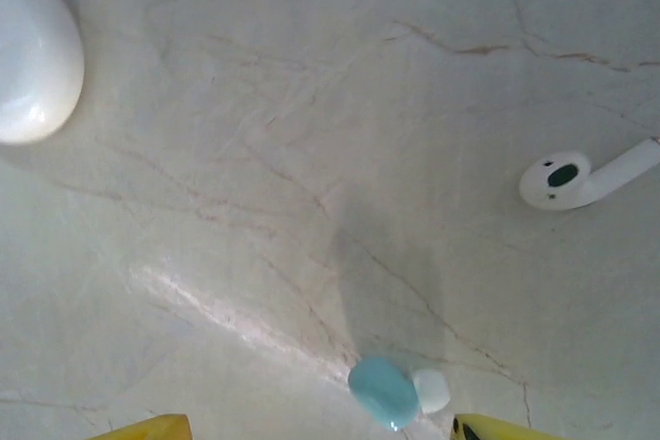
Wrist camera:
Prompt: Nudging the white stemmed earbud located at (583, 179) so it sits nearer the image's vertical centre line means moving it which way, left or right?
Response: left

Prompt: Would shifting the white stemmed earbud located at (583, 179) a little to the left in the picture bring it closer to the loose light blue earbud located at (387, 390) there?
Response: yes

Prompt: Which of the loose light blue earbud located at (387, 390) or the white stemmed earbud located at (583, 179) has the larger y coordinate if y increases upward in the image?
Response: the white stemmed earbud

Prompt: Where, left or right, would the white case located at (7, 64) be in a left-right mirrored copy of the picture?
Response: right

